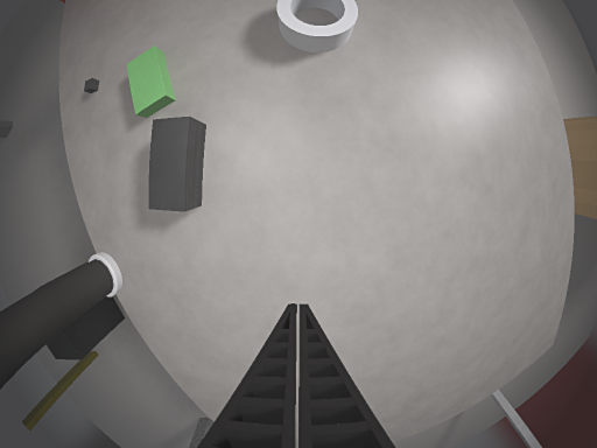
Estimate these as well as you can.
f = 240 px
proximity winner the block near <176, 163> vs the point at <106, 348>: the block near <176, 163>
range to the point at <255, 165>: 0.33m
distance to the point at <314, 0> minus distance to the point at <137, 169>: -0.07m
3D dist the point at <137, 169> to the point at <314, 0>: 0.39m
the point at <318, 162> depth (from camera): 0.33m
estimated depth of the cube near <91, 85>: 0.27m
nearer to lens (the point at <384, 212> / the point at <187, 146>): the point at <187, 146>
